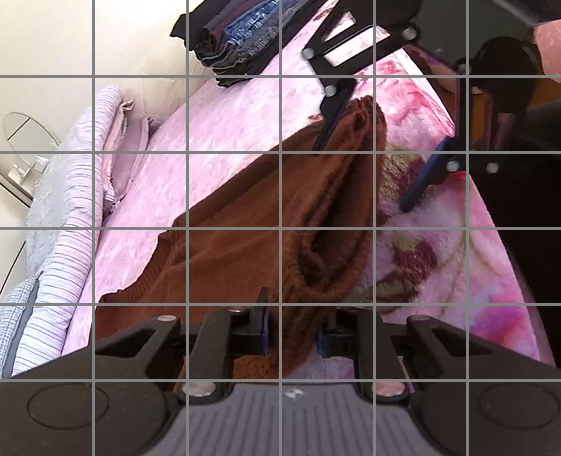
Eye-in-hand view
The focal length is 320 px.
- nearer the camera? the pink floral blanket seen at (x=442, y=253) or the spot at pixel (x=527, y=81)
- The spot at pixel (x=527, y=81)
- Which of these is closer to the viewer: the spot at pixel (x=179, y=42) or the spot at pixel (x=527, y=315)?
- The spot at pixel (x=527, y=315)
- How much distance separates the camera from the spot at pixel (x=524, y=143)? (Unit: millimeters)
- 220 millimeters
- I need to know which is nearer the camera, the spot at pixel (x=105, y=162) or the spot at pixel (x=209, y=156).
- The spot at pixel (x=209, y=156)
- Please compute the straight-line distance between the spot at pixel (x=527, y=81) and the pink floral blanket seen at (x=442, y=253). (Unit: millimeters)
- 106 millimeters
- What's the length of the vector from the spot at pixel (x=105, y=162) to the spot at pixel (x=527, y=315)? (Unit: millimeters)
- 1095 millimeters
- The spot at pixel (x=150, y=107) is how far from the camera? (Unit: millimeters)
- 1136 millimeters
